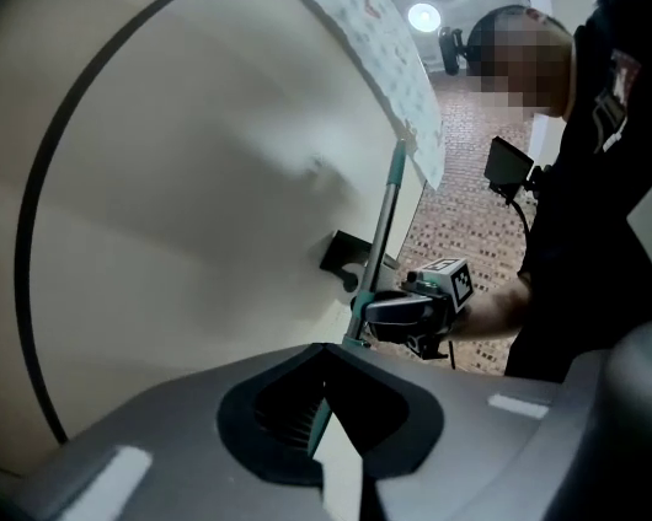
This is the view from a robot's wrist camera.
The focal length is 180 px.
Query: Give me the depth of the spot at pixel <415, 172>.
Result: 60.6 centimetres
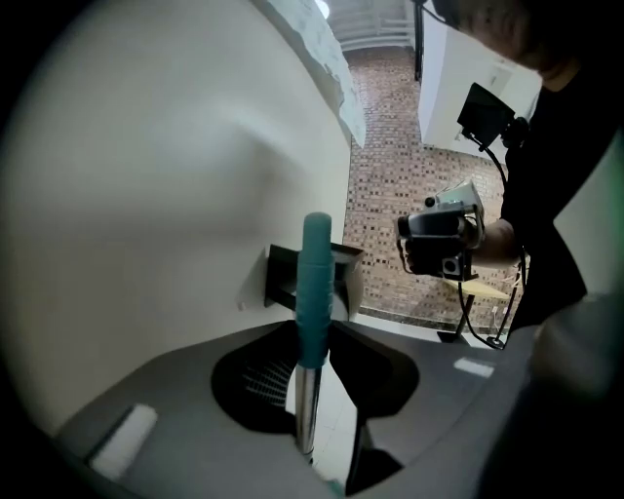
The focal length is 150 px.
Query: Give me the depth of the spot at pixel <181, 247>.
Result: 9.2 centimetres
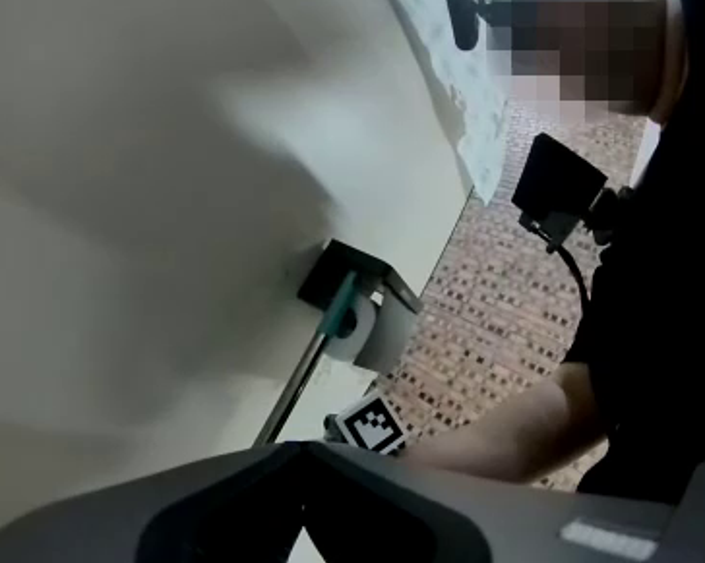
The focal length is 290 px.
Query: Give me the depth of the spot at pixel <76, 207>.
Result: 16.6 centimetres
